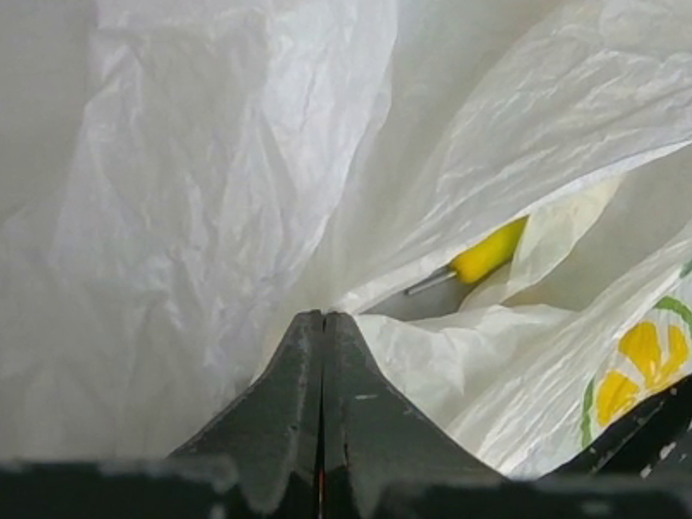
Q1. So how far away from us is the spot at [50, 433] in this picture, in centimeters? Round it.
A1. The depth is 14 cm.

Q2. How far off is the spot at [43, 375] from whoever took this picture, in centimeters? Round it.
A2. It's about 14 cm away.

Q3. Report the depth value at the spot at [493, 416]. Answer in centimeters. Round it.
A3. It's roughly 21 cm from the lens.

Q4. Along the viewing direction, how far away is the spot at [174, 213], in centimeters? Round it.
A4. Its depth is about 13 cm.

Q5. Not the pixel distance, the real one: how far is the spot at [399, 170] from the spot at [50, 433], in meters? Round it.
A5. Close to 0.09 m.

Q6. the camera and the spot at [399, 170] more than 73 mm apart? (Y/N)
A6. Y

